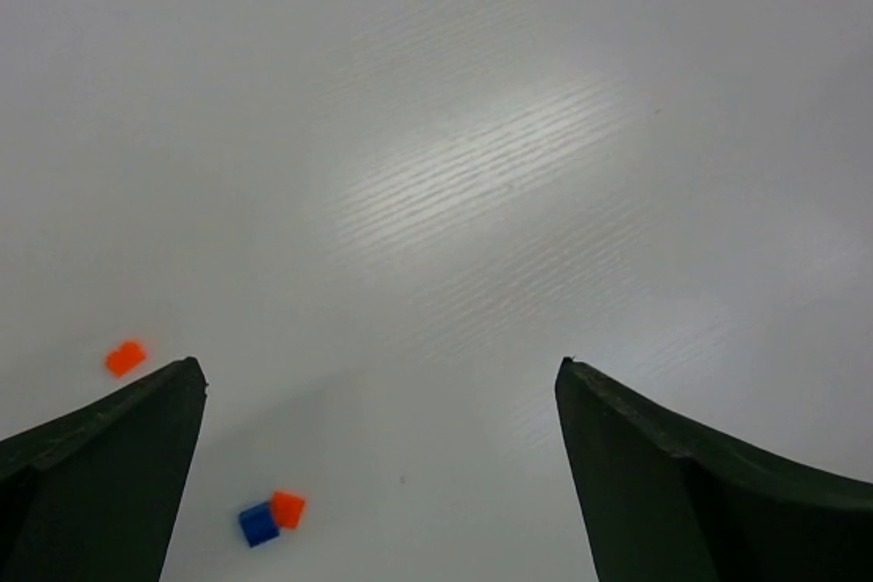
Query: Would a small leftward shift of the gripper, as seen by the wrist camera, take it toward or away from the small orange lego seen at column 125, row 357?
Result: Toward.
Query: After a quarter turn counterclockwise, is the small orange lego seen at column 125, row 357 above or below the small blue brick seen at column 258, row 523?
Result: Below.
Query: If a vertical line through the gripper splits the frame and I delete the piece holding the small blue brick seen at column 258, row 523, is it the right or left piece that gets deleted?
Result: Left.
